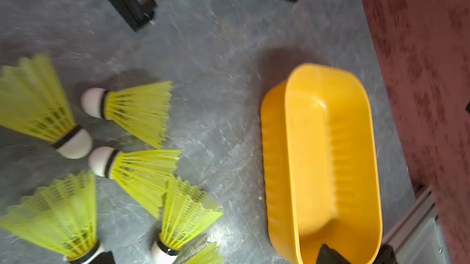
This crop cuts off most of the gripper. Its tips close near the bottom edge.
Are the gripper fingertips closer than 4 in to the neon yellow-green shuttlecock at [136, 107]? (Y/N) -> N
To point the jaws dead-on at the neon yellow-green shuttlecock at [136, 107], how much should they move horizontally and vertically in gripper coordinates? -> 2.9 in left and 1.0 in up
